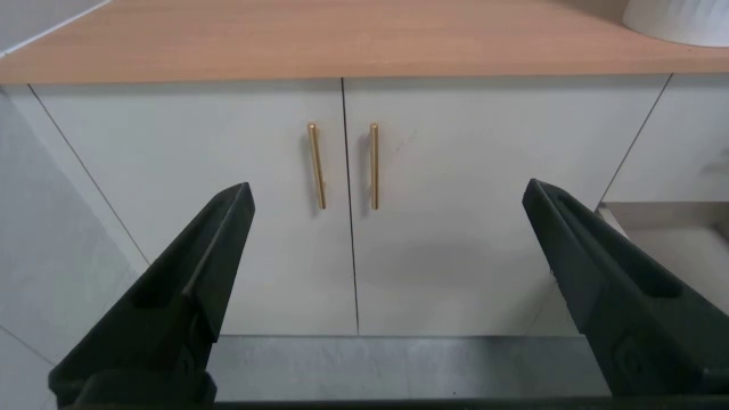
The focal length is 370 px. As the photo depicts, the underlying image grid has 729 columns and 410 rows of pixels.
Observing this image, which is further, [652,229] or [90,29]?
[652,229]

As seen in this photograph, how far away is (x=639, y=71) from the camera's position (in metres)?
0.450

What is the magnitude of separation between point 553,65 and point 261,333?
841mm

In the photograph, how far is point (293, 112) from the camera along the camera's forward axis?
0.506 metres

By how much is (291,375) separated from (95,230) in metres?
0.604

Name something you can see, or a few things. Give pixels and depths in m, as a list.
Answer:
- cabinet doors (342, 205): 0.633 m

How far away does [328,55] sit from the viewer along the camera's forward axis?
18.35 inches

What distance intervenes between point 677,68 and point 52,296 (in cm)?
91.9

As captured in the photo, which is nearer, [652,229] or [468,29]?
[468,29]

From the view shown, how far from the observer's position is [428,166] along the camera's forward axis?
22.54 inches

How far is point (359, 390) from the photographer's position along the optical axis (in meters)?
0.972

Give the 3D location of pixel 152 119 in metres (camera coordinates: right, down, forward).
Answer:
(-0.287, -0.125, 0.513)

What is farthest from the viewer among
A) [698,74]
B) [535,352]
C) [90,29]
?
[535,352]

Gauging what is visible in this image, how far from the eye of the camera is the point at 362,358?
103.3 cm

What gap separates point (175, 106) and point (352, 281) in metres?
0.469

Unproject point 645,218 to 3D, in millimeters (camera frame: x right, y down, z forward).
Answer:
(614, 17, 805)

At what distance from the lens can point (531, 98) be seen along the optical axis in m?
0.490

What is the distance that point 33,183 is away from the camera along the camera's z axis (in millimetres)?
540
